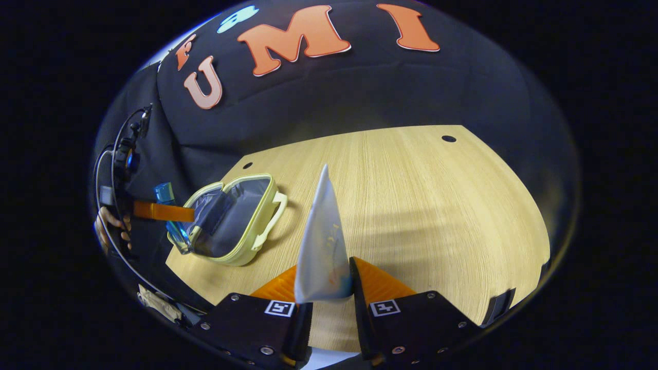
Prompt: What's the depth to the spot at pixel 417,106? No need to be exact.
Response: The camera is 46 cm from the spot at pixel 417,106.

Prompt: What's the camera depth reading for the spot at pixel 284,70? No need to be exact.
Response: 41 cm or so.

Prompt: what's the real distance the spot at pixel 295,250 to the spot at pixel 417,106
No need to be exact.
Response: Roughly 64 cm in a straight line.

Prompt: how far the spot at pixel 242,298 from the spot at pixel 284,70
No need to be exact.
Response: Close to 65 cm.

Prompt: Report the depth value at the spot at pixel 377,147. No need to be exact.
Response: About 50 cm.

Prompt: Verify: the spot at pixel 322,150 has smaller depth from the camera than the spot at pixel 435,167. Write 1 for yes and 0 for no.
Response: 0

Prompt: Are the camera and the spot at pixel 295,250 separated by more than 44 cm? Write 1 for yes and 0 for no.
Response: 0

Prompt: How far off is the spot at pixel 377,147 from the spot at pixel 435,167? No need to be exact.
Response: Looks like 20 cm.

